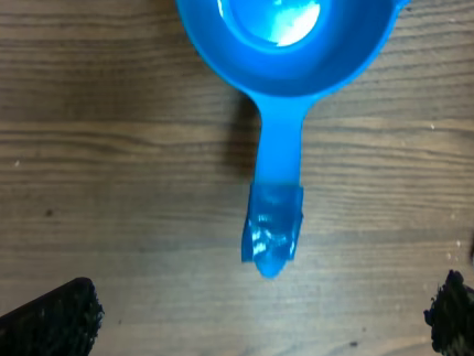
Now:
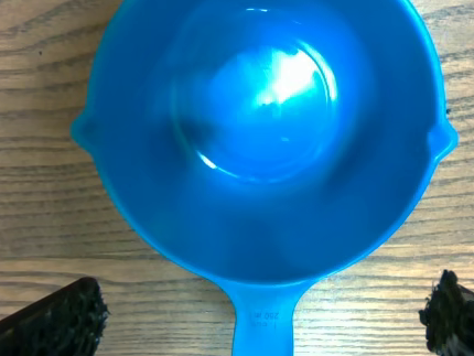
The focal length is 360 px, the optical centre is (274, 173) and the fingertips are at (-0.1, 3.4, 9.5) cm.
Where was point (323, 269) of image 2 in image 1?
[324, 89]
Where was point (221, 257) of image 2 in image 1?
[254, 75]
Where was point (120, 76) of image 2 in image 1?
out of view
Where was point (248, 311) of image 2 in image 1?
[271, 117]
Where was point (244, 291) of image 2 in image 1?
[269, 102]
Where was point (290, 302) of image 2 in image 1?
[301, 112]
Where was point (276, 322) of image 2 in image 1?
[290, 127]
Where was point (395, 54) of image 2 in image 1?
out of view
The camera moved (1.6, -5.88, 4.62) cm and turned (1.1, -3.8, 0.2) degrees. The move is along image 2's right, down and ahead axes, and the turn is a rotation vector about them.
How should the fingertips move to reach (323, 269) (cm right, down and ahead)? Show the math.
Same point in image 1: (324, 89)
Lens distortion: small
With the camera's turn undone = (324, 89) rotated by (-1.1, 3.8, -0.2) degrees = (348, 95)
Shift in y = 95 - 269 = -174 px
Pixels from centre = 95 - 173 = -78 px
Depth = (focal length × move down - pixels from centre × move ahead) / shift = (360 × (-5.88) - (-78) × 4.62) / (-174) = (-2116.8 - (-360.36)) / (-174) = -1756.44 / (-174) = 10.1 cm
Right of the camera = (x - centre x) × depth / focal length = (323 - 274) × 10.1 / 360 = 1.4 cm
Down from the camera = (y - centre y) × depth / focal length = (269 - 173) × 10.1 / 360 = 2.7 cm
From the fingertips = (right, down, depth) - fingertips = (1.4, 2.7, 10.1) - (-0.1, 3.4, 9.5) = (1.5, -0.7, 0.6) cm
If I closed now, would that point be between the fingertips? maybe
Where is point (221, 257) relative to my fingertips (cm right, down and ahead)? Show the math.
Same point in image 1: (254, 75)
Lens distortion: small
With the camera's turn undone = (254, 75) rotated by (-1.1, 3.8, -0.2) degrees = (278, 83)
Shift in y = 83 - 257 = -174 px
Pixels from centre = 83 - 173 = -90 px
Depth = (focal length × move down - pixels from centre × move ahead) / shift = (360 × (-5.88) - (-90) × 4.62) / (-174) = (-2116.8 - (-415.8)) / (-174) = -1701 / (-174) = 9.8 cm
Right of the camera = (x - centre x) × depth / focal length = (221 - 274) × 9.8 / 360 = -1.4 cm
Down from the camera = (y - centre y) × depth / focal length = (257 - 173) × 9.8 / 360 = 2.3 cm
From the fingertips = (right, down, depth) - fingertips = (-1.4, 2.3, 9.8) - (-0.1, 3.4, 9.5) = (-1.3, -1.1, 0.3) cm
If I closed now, would that point be between the fingertips? maybe
